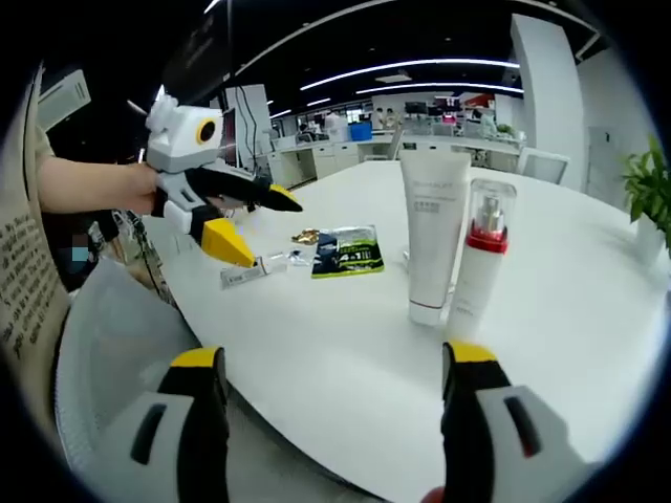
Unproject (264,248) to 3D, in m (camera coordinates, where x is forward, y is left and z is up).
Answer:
(0.468, 0.152, 0.003)

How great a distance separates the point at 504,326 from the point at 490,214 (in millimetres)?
160

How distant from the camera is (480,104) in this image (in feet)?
12.07

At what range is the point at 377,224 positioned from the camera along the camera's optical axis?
475 millimetres

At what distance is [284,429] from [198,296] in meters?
0.30

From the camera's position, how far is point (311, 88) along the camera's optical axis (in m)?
4.77

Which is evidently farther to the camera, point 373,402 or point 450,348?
point 373,402

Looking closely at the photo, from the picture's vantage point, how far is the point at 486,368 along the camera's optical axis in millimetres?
66

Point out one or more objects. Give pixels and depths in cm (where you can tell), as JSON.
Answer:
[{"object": "small bottle", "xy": [251, 274], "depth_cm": 36.8}, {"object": "tube", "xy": [432, 236], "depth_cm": 17.8}, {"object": "grey chair", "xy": [106, 347]}]

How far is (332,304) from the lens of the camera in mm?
293

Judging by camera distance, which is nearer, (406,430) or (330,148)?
(406,430)

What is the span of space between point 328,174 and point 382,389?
3.11m

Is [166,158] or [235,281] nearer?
[166,158]

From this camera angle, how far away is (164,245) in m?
1.50

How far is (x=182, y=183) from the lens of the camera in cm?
16.6

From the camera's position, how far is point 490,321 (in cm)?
20.9

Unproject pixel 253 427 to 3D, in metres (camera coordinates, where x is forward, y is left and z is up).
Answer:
(0.152, 0.079, -0.173)

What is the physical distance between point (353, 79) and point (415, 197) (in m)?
6.31
